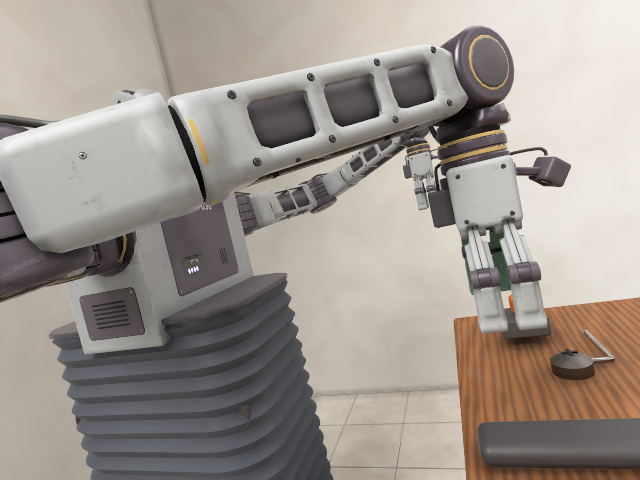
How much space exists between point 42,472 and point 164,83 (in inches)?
78.57

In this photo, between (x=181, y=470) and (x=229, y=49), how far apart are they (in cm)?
211.6

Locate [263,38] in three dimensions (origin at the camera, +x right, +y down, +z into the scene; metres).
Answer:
(-0.312, -1.113, 2.059)

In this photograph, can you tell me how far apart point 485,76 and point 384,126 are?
114 mm

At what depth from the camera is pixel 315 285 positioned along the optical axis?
216.7cm

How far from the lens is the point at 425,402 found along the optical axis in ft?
6.338

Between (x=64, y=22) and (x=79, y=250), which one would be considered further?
(x=64, y=22)

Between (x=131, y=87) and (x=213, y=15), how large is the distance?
631mm

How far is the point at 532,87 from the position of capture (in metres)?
1.700

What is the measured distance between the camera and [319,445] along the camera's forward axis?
0.821 meters

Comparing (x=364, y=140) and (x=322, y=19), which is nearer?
(x=364, y=140)

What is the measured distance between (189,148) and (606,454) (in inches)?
19.06

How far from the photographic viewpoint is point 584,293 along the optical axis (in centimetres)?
174.8

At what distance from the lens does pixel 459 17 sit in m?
1.751

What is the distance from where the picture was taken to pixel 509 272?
30.4cm

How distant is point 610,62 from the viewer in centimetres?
159.9

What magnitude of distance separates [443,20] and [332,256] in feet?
4.244

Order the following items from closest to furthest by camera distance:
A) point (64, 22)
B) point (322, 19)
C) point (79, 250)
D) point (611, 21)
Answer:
point (79, 250), point (611, 21), point (64, 22), point (322, 19)

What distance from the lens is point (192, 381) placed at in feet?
2.074

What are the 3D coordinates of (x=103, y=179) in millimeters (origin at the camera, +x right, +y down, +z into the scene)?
(-125, -35, 216)

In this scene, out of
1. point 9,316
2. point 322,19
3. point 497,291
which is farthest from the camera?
point 322,19

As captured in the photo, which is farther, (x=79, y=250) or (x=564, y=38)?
(x=564, y=38)

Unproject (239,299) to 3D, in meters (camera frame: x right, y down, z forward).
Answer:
(-0.140, 0.103, 0.648)
